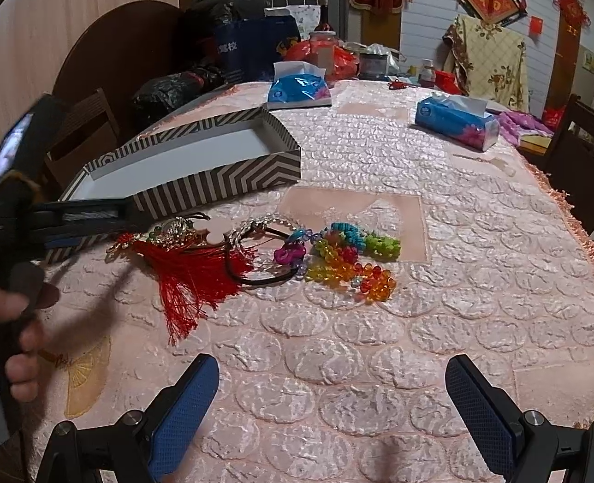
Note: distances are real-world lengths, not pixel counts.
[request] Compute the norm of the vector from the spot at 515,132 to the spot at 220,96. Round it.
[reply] 197 centimetres.
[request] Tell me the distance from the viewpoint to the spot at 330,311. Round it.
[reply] 18 centimetres.
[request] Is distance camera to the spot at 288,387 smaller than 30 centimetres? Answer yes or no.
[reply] Yes.
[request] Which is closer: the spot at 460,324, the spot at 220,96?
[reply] The spot at 460,324.
